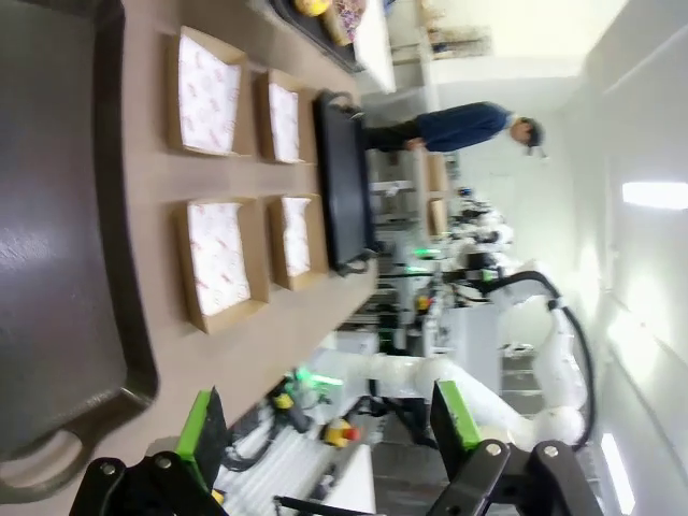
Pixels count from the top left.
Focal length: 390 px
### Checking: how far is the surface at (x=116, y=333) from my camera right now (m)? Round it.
0.31

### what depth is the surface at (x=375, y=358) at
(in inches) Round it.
39

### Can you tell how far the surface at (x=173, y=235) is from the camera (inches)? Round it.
15

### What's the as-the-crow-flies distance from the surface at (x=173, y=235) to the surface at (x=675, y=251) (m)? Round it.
2.98

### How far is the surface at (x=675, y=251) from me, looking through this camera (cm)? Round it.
201

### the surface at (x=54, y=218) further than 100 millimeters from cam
Yes

